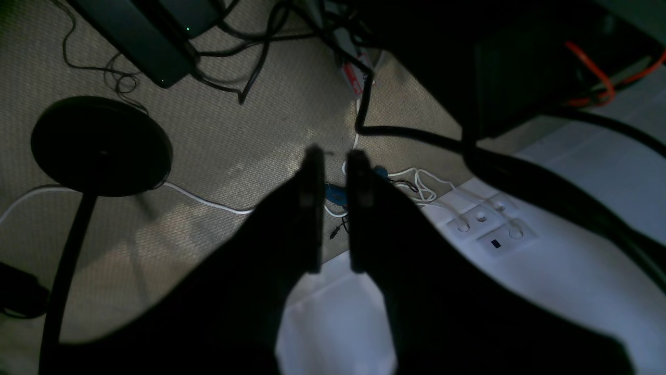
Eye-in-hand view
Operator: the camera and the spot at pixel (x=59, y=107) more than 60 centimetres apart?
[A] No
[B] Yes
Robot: [A]
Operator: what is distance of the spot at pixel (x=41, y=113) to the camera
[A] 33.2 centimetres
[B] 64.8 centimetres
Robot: [A]
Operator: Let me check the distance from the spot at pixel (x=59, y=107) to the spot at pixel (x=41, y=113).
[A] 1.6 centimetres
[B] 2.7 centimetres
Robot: [B]
